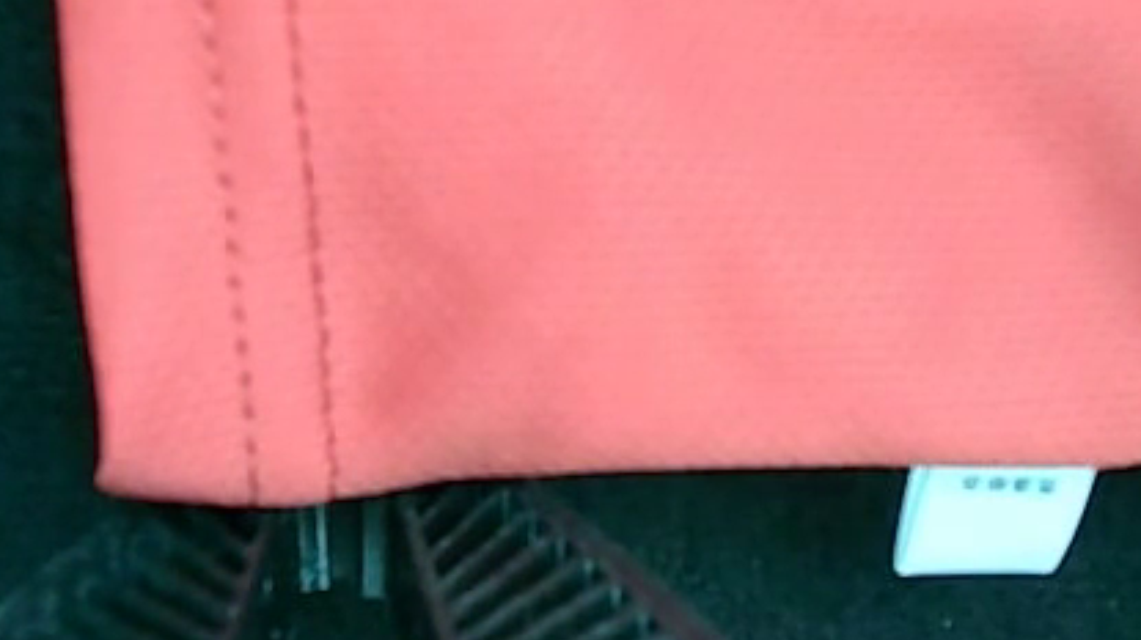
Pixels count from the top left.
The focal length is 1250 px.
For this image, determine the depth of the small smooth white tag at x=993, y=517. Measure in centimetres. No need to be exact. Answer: 12
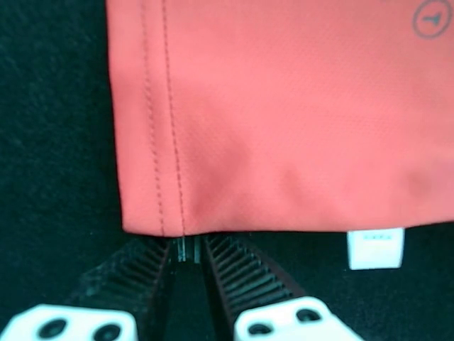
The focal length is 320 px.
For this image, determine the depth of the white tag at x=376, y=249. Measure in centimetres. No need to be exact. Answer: 12
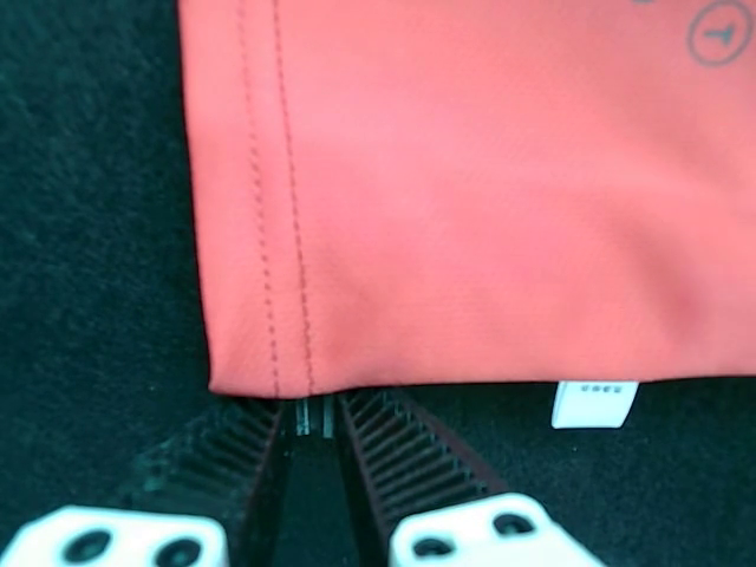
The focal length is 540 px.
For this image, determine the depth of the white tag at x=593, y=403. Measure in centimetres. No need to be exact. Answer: 12
